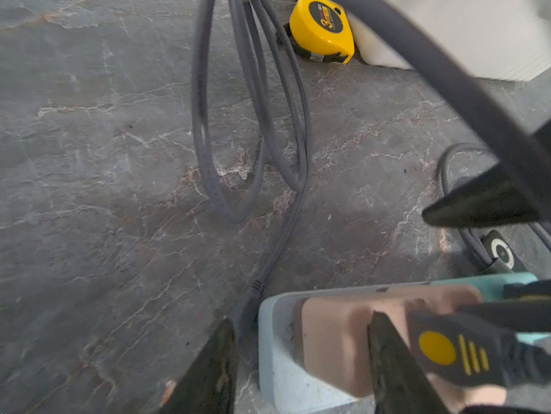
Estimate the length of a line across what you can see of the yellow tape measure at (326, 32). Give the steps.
Physical size ≈ 5.9 cm
Endpoints: (290, 16), (354, 44)
Size in the image = √((354 − 290)² + (44 − 16)²) = 70 px
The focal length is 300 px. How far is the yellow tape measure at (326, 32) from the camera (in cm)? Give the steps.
Distance from the camera = focal length × physical size ÷ size in the image = 300 × 5.9 ÷ 70 = 25.3 cm
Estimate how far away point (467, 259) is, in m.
0.234
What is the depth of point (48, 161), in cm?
14.8
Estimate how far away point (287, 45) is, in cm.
25.0
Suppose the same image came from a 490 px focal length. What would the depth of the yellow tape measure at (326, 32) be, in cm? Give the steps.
Distance from the camera = focal length × physical size ÷ size in the image = 490 × 5.9 ÷ 70 = 41.3 cm
